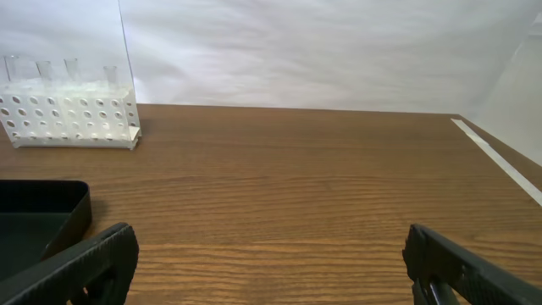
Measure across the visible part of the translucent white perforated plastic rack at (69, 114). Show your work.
Real span ~ 9.5 cm
Opposite edges: (70, 146), (71, 84)
Apparent span = sqrt((71 - 70)**2 + (146 - 84)**2) = 62 px
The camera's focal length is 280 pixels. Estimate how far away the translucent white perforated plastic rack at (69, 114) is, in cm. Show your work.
Depth = focal length * real span / apparent span = 280 * 9.5 / 62 = 42.9 cm
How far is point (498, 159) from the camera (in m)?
0.517
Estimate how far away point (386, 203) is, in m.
0.383
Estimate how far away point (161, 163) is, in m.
0.419
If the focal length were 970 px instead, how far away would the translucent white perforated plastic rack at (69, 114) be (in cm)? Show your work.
Depth = focal length * real span / apparent span = 970 * 9.5 / 62 = 148.6 cm
